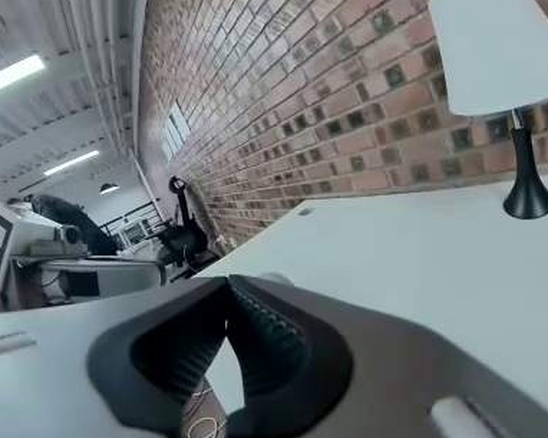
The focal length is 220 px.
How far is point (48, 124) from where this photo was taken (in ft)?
6.702

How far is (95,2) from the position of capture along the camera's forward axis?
0.700 metres

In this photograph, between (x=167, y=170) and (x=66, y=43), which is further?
(x=167, y=170)

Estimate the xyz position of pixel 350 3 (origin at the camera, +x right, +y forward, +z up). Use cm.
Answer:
(20.9, 35.2, 47.7)

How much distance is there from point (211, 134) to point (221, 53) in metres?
0.522

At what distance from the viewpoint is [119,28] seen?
1328 mm

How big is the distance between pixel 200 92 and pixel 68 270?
3.982 ft

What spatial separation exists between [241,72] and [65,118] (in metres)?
3.633

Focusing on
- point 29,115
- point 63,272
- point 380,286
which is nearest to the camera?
point 63,272

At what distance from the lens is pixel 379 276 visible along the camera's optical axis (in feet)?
1.249

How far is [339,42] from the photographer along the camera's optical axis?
43.7cm

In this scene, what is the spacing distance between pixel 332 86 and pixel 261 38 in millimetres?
310

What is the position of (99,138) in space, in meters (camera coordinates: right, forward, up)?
(-3.253, 3.050, 1.400)

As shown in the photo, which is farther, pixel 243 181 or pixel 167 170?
pixel 167 170

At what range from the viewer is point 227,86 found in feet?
2.762

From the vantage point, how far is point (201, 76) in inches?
37.26

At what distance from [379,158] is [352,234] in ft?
0.727

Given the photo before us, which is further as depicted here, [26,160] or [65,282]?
[26,160]

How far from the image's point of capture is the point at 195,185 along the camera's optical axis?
6.524 feet

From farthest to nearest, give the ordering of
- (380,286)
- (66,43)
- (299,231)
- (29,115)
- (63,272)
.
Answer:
(29,115) > (66,43) > (299,231) > (380,286) > (63,272)

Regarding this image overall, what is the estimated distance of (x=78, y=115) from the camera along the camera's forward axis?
7.714 ft

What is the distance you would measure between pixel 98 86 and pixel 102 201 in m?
2.238

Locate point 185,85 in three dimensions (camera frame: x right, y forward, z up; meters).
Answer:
(-0.542, 1.122, 0.838)
